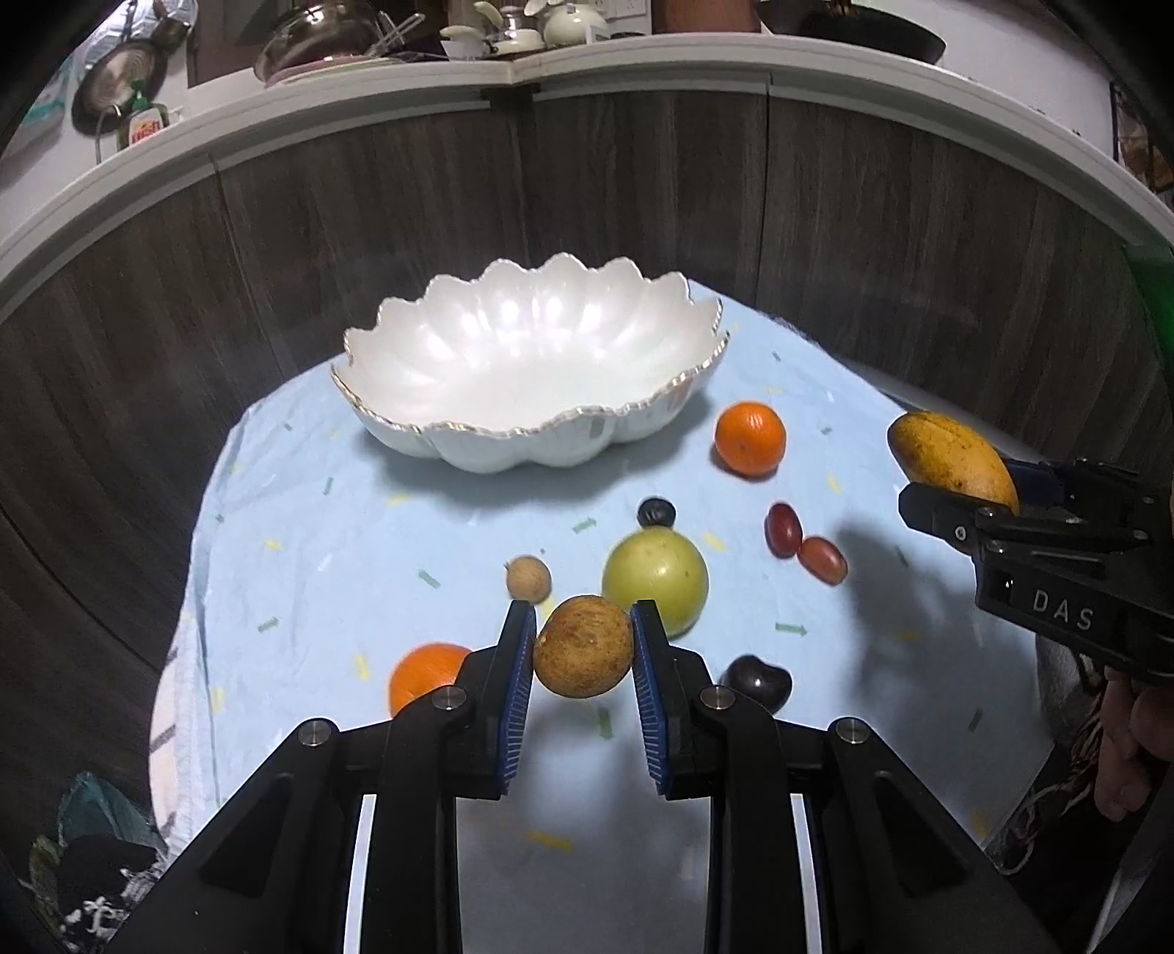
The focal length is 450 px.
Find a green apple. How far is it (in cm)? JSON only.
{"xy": [658, 564], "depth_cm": 17.7}
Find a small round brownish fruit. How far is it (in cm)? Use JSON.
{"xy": [585, 641], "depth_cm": 10.1}
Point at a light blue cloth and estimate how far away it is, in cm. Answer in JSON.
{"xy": [336, 555], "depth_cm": 23.7}
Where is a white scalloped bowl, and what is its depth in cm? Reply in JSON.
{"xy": [556, 362], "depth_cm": 36.8}
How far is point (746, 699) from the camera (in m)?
0.073
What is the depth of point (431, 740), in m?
0.062
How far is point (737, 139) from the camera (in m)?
0.368
